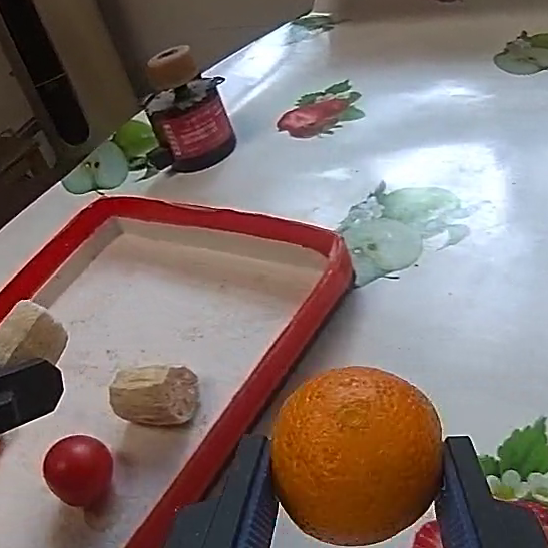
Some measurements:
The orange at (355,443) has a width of 31 mm.
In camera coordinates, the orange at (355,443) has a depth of 104 mm.
